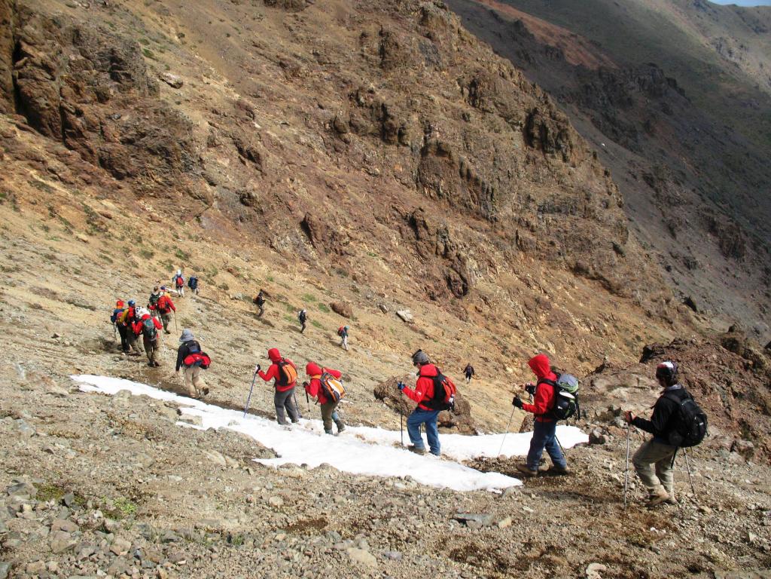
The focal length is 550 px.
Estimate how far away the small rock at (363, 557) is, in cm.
441.8
